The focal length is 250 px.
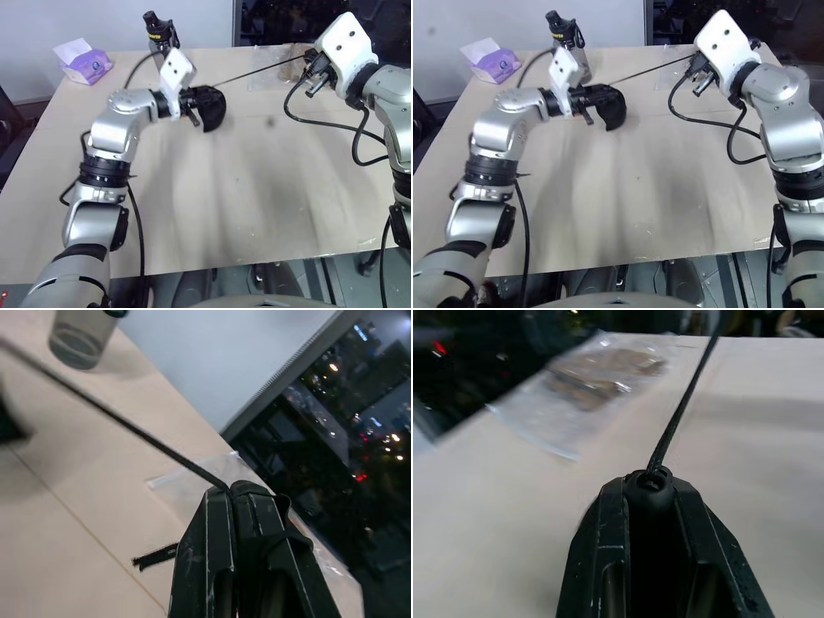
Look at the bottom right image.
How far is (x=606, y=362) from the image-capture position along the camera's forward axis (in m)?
0.489

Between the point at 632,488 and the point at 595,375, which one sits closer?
the point at 632,488

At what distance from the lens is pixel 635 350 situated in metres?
0.523

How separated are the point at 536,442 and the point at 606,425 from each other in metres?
0.110

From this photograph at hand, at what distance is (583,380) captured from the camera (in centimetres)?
46.4

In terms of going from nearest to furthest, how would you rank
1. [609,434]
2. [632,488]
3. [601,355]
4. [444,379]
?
[632,488] < [609,434] < [601,355] < [444,379]

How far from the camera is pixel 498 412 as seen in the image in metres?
0.457

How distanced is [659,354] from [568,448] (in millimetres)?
314

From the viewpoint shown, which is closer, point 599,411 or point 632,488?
point 632,488

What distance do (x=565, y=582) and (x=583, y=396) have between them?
0.424m

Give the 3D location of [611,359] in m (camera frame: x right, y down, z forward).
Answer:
(-0.014, -0.211, 0.502)

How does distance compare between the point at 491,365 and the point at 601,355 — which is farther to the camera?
the point at 491,365

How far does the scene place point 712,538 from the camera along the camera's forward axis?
0.201 feet

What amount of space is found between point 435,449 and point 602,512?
454 millimetres

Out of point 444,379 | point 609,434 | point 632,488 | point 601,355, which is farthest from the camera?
point 444,379

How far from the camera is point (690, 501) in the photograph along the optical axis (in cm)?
7.4

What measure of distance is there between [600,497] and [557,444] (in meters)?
0.308

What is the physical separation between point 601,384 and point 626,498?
405 mm

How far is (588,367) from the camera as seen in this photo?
472 millimetres

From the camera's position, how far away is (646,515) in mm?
72

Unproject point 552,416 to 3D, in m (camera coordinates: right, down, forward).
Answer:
(-0.110, -0.081, 0.422)

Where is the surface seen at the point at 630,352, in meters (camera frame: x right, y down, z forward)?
(0.024, -0.232, 0.520)

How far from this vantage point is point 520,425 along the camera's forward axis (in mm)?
419
